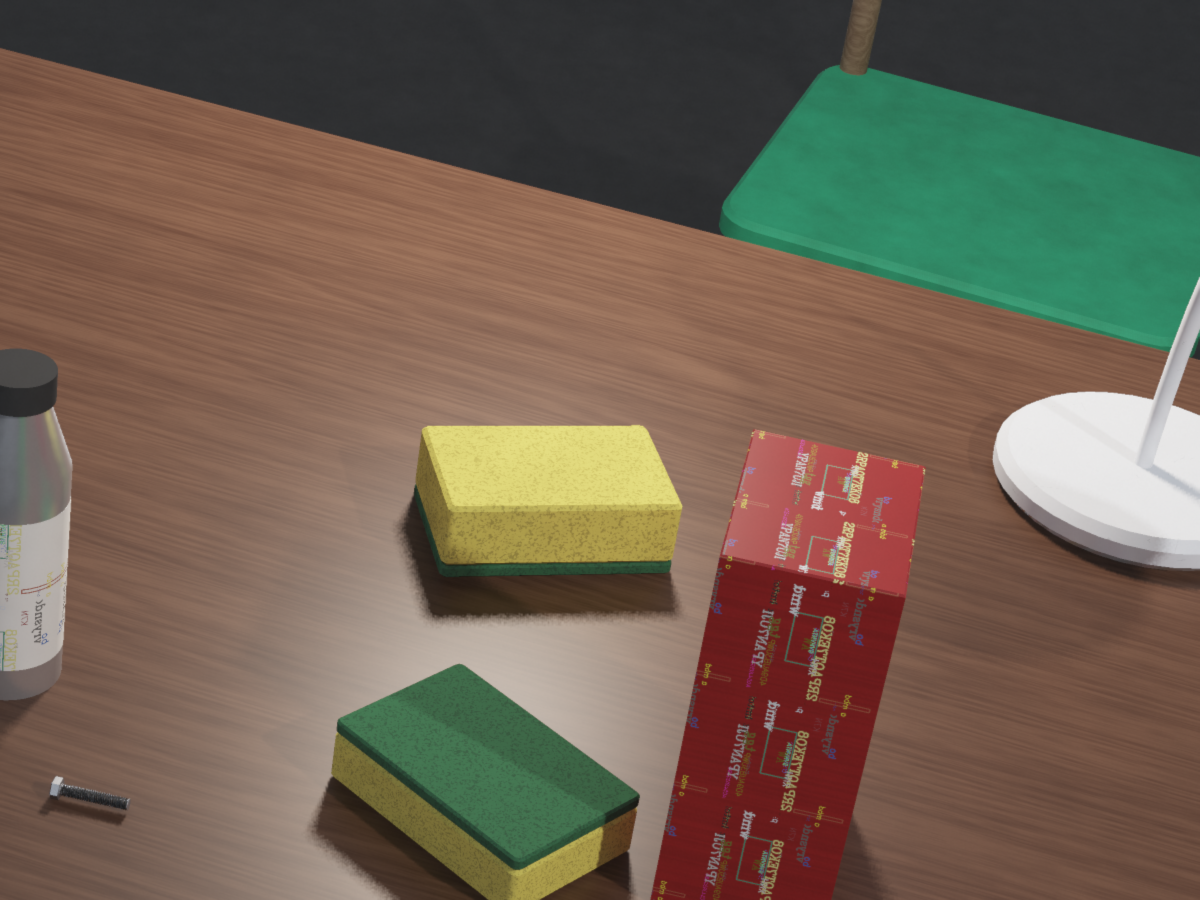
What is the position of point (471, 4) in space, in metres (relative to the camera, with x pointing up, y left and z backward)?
(0.640, 0.185, -3.990)

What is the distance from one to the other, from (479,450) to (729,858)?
0.28 metres

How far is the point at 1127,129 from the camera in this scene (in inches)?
155.52

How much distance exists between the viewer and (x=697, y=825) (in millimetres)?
1059

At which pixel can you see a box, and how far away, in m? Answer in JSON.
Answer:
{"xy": [789, 672], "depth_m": 1.017}

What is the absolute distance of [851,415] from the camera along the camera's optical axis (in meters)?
1.43

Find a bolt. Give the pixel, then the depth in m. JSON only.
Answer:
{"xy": [86, 795], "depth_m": 1.080}

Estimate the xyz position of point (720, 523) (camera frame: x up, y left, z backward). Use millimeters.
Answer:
(-35, -57, -1323)

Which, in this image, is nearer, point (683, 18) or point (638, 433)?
point (638, 433)

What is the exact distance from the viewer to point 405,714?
111.4cm

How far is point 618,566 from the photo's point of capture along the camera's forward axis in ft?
4.17

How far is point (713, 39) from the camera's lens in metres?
4.01

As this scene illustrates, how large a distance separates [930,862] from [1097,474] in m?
0.32

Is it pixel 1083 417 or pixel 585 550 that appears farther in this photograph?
pixel 1083 417

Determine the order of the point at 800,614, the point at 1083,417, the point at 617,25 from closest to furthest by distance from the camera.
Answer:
the point at 800,614, the point at 1083,417, the point at 617,25

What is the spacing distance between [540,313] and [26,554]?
440mm

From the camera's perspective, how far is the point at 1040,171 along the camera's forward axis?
2.66 m

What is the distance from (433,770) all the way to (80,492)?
0.27 metres

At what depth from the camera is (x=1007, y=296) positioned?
7.978 ft
